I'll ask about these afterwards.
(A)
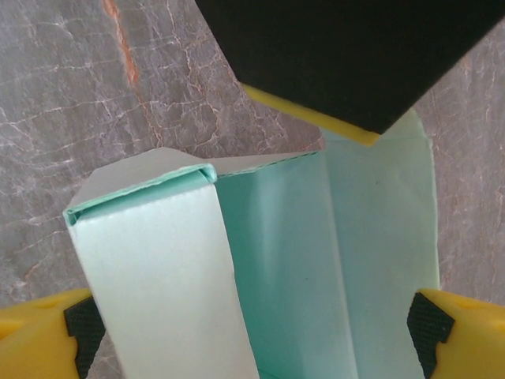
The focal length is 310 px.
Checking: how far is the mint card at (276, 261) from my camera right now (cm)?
Its depth is about 15.9 centimeters.

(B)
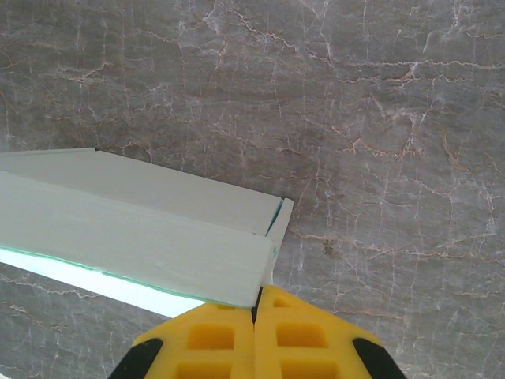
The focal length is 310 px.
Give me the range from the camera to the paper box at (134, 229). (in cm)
The camera is 11.0 centimeters from the paper box at (134, 229).

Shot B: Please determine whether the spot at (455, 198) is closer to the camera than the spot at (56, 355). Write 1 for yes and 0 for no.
1

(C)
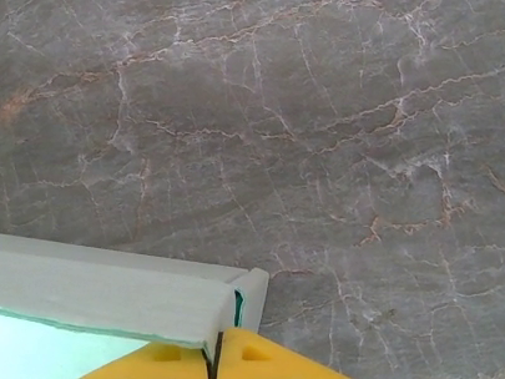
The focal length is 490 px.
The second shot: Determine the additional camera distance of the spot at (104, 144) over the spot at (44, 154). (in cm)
5.2 centimeters behind.

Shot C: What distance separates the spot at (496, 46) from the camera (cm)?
23.1 centimeters or so.

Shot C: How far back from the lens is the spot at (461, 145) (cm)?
The depth is 22.3 centimeters.

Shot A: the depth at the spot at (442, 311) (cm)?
It's about 7.7 centimeters away.

